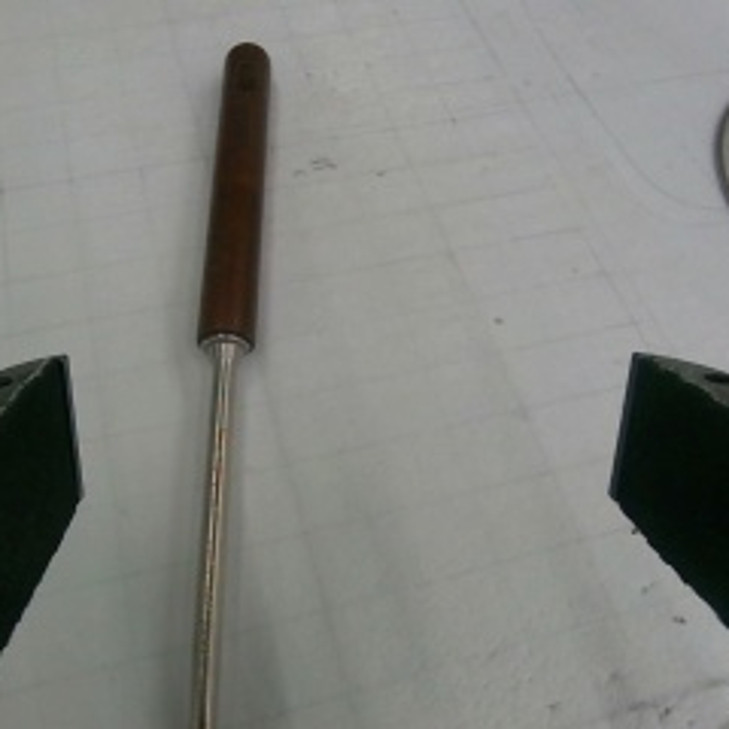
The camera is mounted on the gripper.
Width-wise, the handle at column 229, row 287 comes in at 1.6 centimeters.
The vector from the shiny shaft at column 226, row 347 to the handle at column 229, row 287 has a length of 1.8 centimeters.
